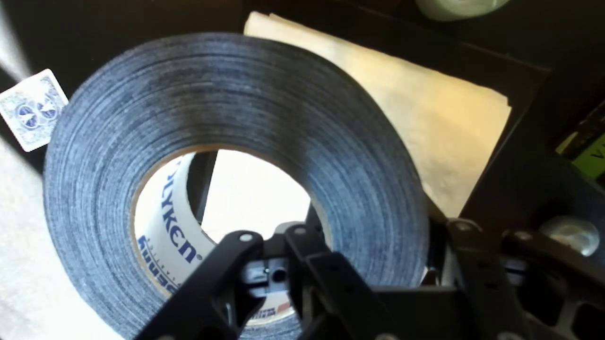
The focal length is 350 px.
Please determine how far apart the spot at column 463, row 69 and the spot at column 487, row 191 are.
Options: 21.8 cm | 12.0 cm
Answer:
12.0 cm
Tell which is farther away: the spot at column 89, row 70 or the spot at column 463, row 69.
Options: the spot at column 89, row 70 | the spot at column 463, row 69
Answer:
the spot at column 89, row 70
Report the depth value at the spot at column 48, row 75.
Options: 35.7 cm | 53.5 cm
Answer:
35.7 cm
